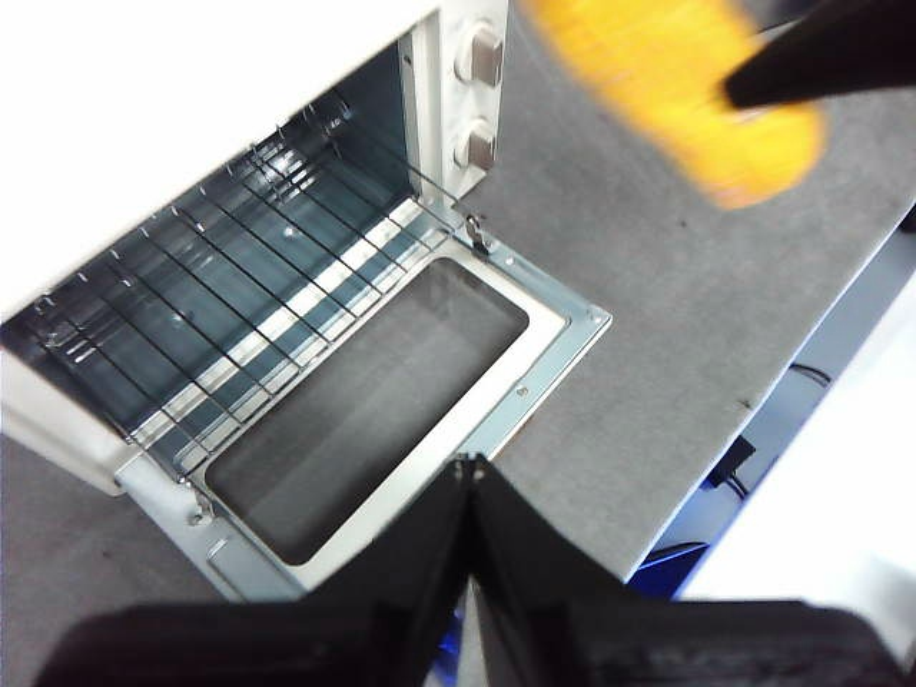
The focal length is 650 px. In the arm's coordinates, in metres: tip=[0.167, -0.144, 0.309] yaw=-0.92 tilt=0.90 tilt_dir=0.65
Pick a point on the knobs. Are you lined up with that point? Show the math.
Knobs: pixel (483, 148)
Where the gripper would land if it went straight down: (476, 661)
Offset right in the image ≈ 0.009 m
Offset up in the image ≈ 0.322 m
Image right, in the arm's axes = (cos(yaw), sin(yaw)) = (cos(-0.92), sin(-0.92)) = (0.606, -0.796)
Image up, in the arm's axes = (-sin(yaw), cos(yaw)) = (0.796, 0.606)
Move = offset right * image right + offset up * image up = 0.009 * (0.606, -0.796) + 0.322 * (0.796, 0.606) = (0.262, 0.188) m
Goal = tip + move = (0.167, -0.144) + (0.262, 0.188) = (0.429, 0.044) m
Distance to move = sqrt(0.262^2 + 0.188^2) = 0.322 m
Lined up (within 0.02 m)? 0.322 >= 0.02, so no
